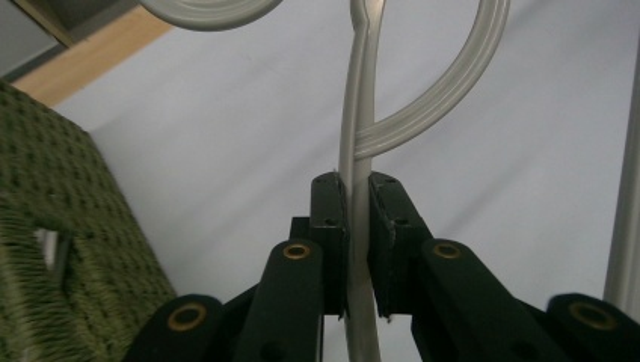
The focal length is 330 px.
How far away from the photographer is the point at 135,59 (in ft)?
1.118

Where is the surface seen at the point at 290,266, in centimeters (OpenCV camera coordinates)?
(-0.6, 1.8, 6.8)

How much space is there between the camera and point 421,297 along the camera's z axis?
0.074 meters

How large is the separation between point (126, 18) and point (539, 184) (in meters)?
0.458

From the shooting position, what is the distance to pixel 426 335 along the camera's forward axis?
2.80 inches

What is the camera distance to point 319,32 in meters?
0.325

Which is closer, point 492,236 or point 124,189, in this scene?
point 492,236

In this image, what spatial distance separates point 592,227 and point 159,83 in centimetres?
38.8

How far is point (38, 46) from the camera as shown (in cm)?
111.2

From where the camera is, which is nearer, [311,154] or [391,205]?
[391,205]

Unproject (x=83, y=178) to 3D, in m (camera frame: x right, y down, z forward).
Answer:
(-0.177, -0.002, 0.244)

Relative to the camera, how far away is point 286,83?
307 millimetres

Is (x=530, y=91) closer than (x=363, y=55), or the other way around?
(x=363, y=55)

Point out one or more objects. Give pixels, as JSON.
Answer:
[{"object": "hanger", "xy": [361, 151]}]

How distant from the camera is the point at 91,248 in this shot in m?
0.196

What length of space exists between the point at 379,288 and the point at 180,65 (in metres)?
0.326

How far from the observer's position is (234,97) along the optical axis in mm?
308

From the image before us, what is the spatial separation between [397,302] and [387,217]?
20mm
